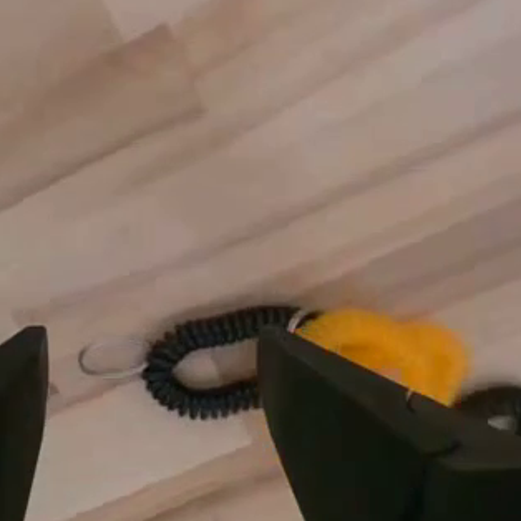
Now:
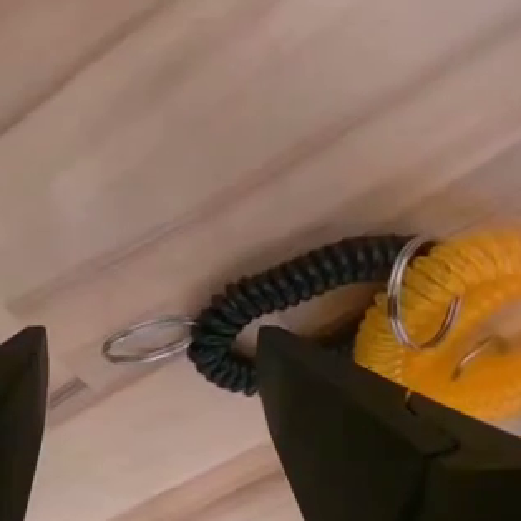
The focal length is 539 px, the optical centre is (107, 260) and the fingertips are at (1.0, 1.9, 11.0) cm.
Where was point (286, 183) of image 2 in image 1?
[232, 253]
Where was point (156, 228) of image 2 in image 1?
[134, 273]
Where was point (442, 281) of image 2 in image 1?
[322, 339]
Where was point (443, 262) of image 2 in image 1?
[325, 326]
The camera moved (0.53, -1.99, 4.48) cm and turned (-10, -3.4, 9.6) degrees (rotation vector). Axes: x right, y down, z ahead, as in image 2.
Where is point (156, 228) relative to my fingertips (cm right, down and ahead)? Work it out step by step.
Match in image 1: (134, 273)
Lens distortion: small
With the camera's turn undone = (134, 273) rotated by (10, 3.4, -9.6) degrees = (160, 171)
Shift in y = 171 - 228 = -57 px
Pixels from centre = 171 - 260 = -89 px
Depth = (focal length * move down - pixels from centre * move ahead) / shift = (539 * (-1.99) - (-89) * 4.48) / (-57) = (-1072.61 - (-398.72)) / (-57) = -673.89 / (-57) = 11.8 cm
Right of the camera = (x - centre x) * depth / focal length = (156 - 107) * 11.8 / 539 = 1.1 cm
Down from the camera = (y - centre y) * depth / focal length = (228 - 260) * 11.8 / 539 = -0.7 cm
Offset = (right, down, depth) - fingertips = (1.1, -0.7, 11.8) - (1.0, 1.9, 11.0) = (0.1, -2.6, 0.8) cm
If I closed now, would that point be between the fingertips? no
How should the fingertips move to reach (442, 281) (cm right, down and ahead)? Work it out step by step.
Match in image 1: (322, 339)
Lens distortion: small
With the camera's turn undone = (322, 339) rotated by (10, 3.4, -9.6) degrees = (361, 205)
Shift in x = 361 - 442 = -81 px
Pixels from centre = 361 - 107 = 254 px
Depth = (focal length * move right - pixels from centre * move ahead) / shift = (539 * 0.53 - 254 * 4.48) / (-81) = (285.67 - 1137.92) / (-81) = -852.25 / (-81) = 10.5 cm
Right of the camera = (x - centre x) * depth / focal length = (442 - 107) * 10.5 / 539 = 6.5 cm
Down from the camera = (y - centre y) * depth / focal length = (281 - 260) * 10.5 / 539 = 0.4 cm
Offset = (right, down, depth) - fingertips = (6.5, 0.4, 10.5) - (1.0, 1.9, 11.0) = (5.5, -1.5, -0.5) cm
If I closed now, would that point be between the fingertips? no
